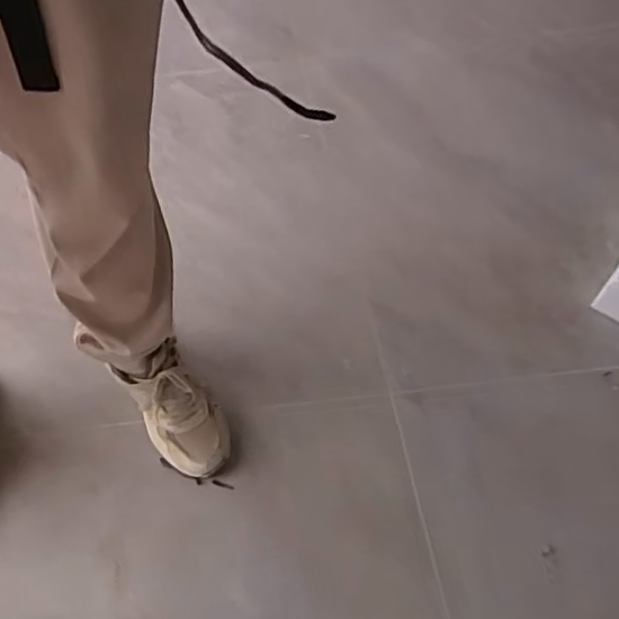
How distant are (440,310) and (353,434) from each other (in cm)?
27.1

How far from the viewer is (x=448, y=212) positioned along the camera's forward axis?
134.8cm

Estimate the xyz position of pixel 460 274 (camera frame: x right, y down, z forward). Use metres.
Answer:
(0.238, -0.045, 1.241)

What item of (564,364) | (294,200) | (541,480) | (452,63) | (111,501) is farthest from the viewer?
(452,63)

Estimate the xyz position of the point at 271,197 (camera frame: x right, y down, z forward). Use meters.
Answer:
(-0.080, -0.190, 1.289)

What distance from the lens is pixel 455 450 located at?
105.2cm

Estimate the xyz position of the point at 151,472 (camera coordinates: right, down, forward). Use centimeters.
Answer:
(-23.6, 24.3, 96.0)

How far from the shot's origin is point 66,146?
0.611m

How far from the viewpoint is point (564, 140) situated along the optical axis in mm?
1532

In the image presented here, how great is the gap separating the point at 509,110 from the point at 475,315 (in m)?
0.573

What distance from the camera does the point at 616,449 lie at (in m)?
1.089

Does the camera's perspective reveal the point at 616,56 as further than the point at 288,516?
Yes

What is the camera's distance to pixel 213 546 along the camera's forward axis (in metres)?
0.911

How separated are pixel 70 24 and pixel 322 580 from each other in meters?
0.722

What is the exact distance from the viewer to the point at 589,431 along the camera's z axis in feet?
3.596

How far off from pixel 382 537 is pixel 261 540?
0.171 meters

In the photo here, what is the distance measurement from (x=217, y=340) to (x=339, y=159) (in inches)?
18.04

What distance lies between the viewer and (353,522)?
3.153ft

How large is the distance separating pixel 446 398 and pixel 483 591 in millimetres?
292

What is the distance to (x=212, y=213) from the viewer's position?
4.123ft

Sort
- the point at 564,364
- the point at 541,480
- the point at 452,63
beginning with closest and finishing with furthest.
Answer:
the point at 541,480, the point at 564,364, the point at 452,63

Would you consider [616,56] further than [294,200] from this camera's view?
Yes

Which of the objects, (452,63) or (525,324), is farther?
(452,63)
